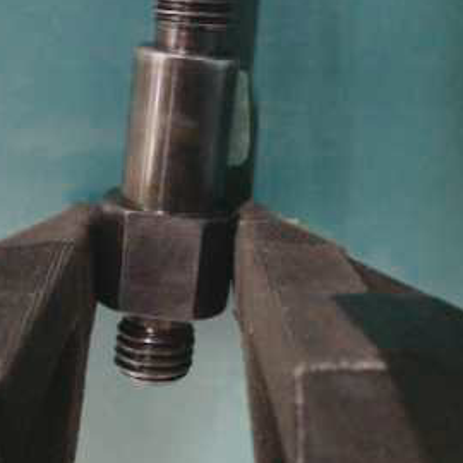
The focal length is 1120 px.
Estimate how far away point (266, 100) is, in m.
0.152
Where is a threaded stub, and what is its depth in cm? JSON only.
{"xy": [155, 350], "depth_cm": 16.1}
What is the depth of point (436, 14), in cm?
14.9
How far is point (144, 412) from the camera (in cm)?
16.8
